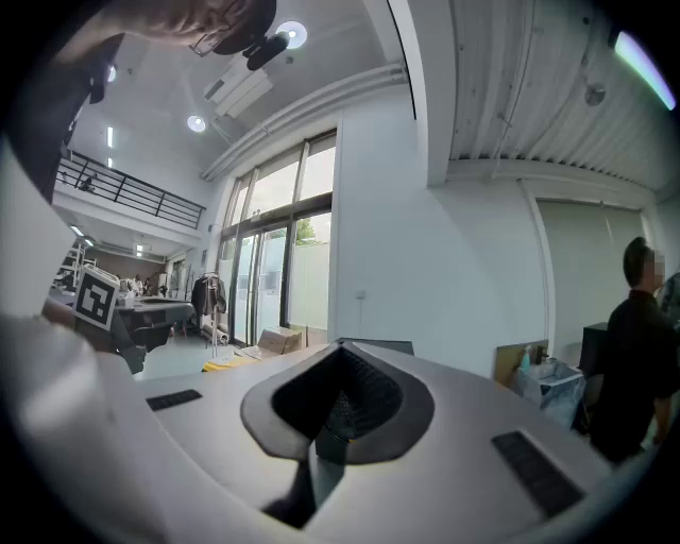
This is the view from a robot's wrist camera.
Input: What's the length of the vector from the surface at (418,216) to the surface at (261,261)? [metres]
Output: About 2.84 m apart.
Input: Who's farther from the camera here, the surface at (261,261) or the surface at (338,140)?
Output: The more distant is the surface at (261,261).
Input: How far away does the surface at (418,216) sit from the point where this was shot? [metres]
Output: Roughly 1.63 m from the viewpoint.
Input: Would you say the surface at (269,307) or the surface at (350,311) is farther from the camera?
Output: Looks like the surface at (269,307).
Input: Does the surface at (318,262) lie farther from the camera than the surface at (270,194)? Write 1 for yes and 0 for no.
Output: 0
